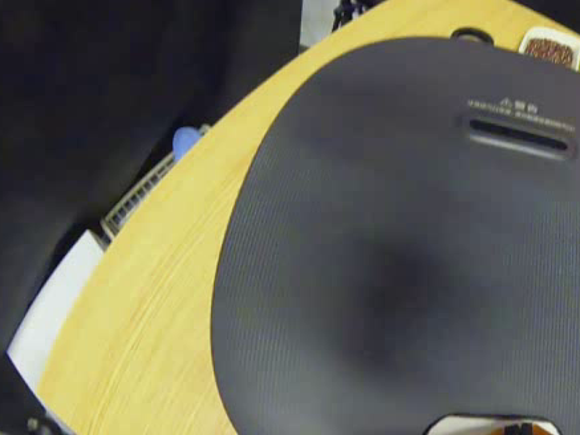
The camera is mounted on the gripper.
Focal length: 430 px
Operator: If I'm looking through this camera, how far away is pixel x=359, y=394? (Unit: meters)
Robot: The depth is 0.142 m.
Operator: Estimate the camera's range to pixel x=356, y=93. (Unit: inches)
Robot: Its depth is about 7.6 in.
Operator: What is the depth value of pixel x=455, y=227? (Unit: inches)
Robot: It's about 6.2 in away.
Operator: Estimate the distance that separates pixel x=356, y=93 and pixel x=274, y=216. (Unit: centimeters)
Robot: Roughly 7.5 cm.
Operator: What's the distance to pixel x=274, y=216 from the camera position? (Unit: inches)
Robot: Its depth is about 6.9 in.
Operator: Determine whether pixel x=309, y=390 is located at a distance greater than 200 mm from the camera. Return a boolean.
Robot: false
